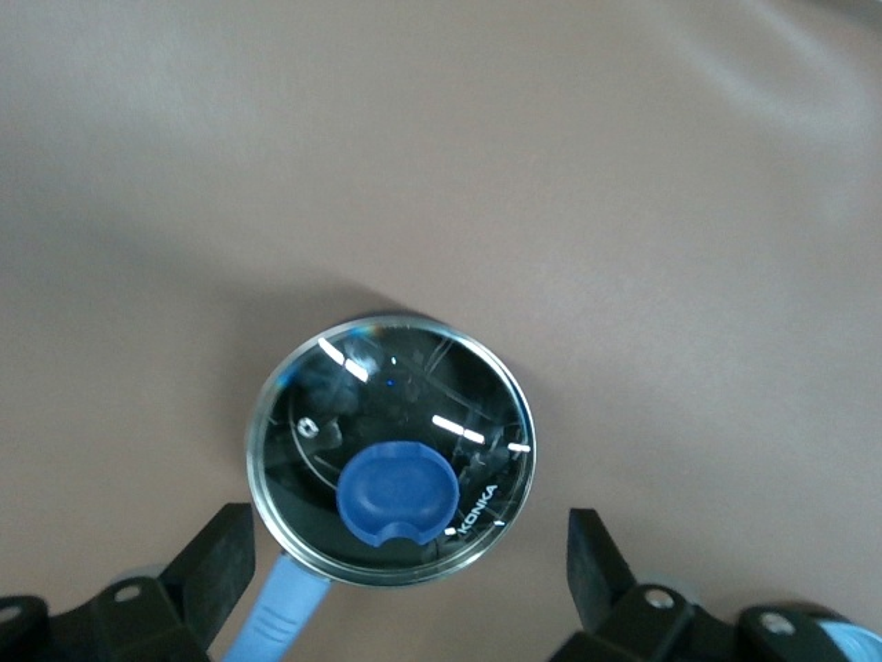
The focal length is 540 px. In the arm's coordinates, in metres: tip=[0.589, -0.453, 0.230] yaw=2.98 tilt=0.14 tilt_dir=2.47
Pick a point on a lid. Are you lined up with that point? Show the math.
Lid: at (393, 454)
Going straight down, the gripper lands at: (395, 390)
Offset right in the picture ≈ -0.004 m
Offset up in the picture ≈ -0.010 m
Picture right, in the arm's axes = (cos(yaw), sin(yaw)) = (cos(2.98), sin(2.98)) = (-0.987, 0.161)
Picture up, in the arm's axes = (-sin(yaw), cos(yaw)) = (-0.161, -0.987)
Move = offset right * picture right + offset up * picture up = -0.004 * (-0.987, 0.161) + (-0.010) * (-0.161, -0.987) = (0.006, 0.009) m
Goal = tip + move = (0.589, -0.453) + (0.006, 0.009) = (0.595, -0.444) m
Distance to move = sqrt(0.006^2 + 0.009^2) = 0.011 m
Lined up (within 0.02 m)? 0.011 < 0.02, so yes
